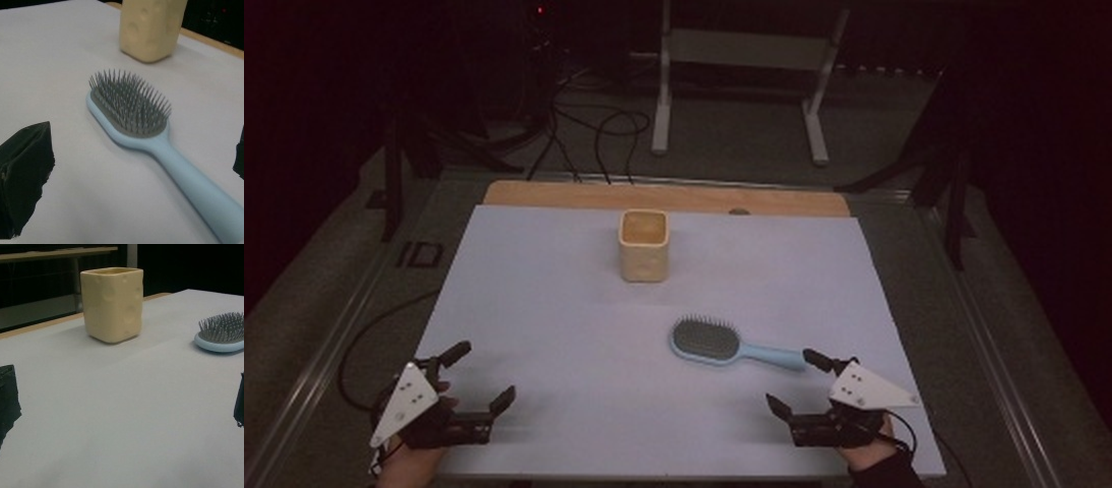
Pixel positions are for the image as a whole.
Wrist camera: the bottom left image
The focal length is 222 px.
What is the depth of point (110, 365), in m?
0.313
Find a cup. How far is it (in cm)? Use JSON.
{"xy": [112, 304], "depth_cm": 34.0}
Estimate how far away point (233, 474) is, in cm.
16.1
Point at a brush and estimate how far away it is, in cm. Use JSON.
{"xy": [235, 331], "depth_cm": 32.7}
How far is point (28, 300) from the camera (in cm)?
178.5
